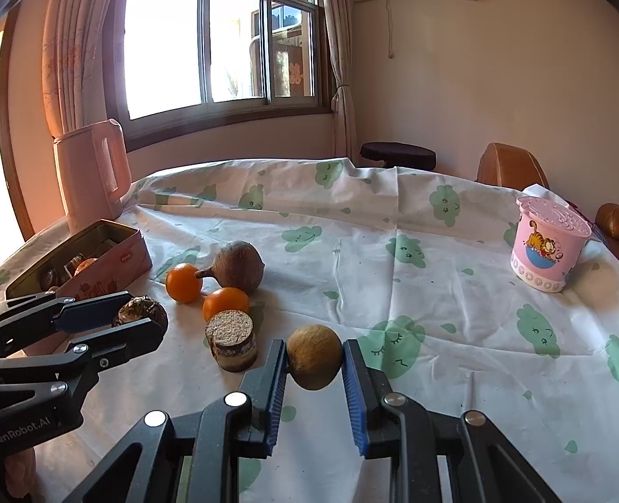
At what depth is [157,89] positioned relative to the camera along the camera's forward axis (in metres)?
1.068

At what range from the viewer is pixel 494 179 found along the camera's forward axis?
101.8 cm

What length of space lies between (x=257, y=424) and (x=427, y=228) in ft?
1.051

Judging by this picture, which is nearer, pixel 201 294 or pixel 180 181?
pixel 201 294

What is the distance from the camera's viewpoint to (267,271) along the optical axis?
0.264 meters

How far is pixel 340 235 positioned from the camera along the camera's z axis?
32.2 centimetres

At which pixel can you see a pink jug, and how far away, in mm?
(91, 173), 382 mm

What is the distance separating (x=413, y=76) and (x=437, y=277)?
2.379 metres

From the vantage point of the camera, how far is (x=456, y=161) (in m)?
1.990

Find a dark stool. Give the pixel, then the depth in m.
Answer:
(397, 154), 1.804 m

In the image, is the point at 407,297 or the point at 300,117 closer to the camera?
the point at 407,297

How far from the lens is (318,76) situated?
1951 mm

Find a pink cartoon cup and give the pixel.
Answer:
(546, 250)

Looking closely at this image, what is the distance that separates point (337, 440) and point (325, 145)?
7.690 feet

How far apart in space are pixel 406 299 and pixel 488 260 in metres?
0.144

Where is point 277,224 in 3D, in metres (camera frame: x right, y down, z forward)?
(-0.043, -0.036, 0.356)

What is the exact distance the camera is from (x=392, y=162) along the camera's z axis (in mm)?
1857

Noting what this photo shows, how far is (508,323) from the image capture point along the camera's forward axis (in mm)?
184

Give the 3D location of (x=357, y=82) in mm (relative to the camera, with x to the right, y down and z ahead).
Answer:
(442, -1611, 2156)

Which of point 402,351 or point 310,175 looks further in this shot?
point 310,175

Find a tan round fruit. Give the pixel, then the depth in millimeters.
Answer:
(314, 356), 101 millimeters

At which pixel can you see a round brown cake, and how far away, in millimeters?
(232, 340), 157 millimeters
